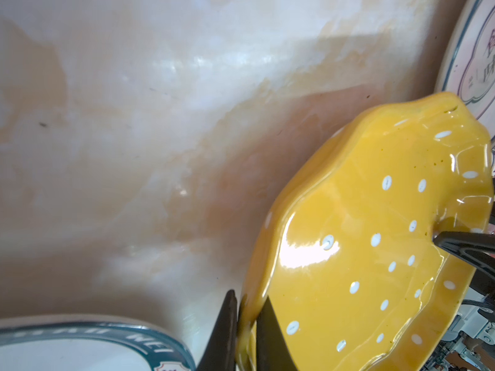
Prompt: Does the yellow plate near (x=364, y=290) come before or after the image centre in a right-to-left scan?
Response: before

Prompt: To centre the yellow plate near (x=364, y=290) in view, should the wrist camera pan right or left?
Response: right

